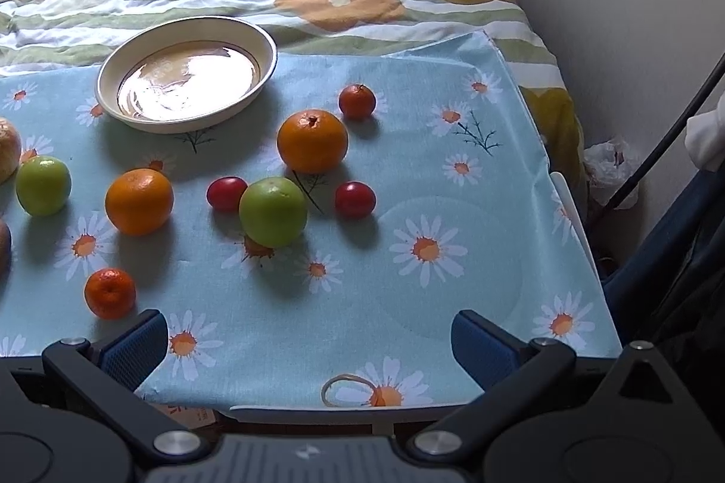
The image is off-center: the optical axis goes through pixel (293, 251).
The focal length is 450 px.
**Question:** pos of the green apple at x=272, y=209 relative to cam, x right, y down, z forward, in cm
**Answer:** [-2.4, 0.1, 32.8]

